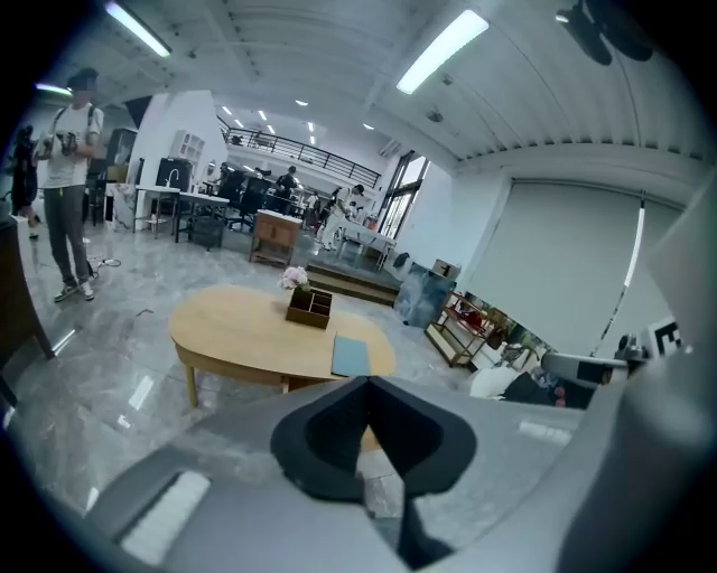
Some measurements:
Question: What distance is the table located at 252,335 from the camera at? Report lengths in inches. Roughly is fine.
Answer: 22 in from the camera.

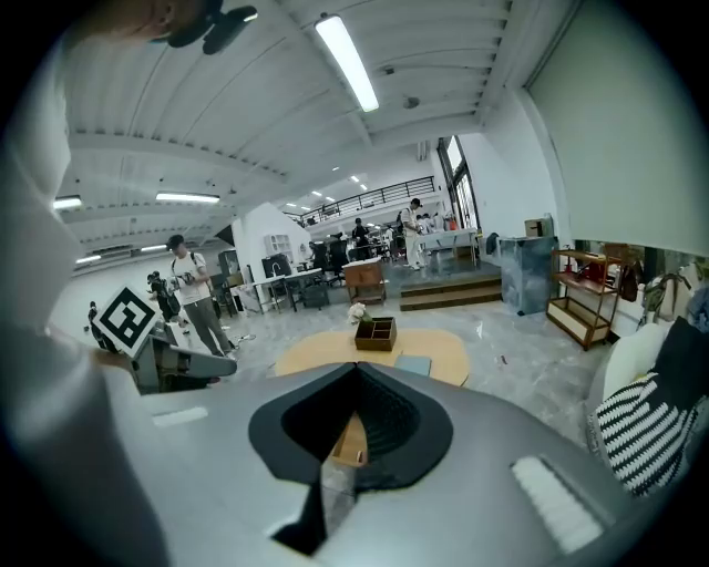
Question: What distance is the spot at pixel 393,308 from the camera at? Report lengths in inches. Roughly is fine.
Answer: 98 in from the camera.

